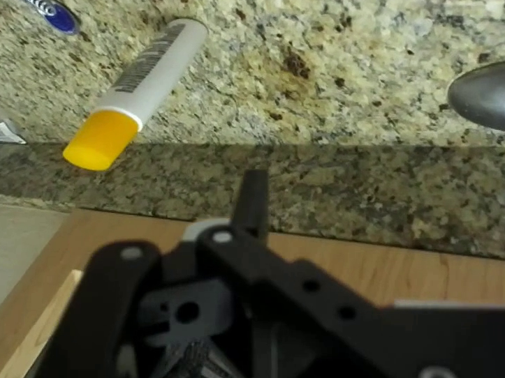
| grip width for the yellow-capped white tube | 0.031 metres. |
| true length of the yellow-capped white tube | 0.117 metres. |
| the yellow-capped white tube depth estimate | 0.299 metres. |
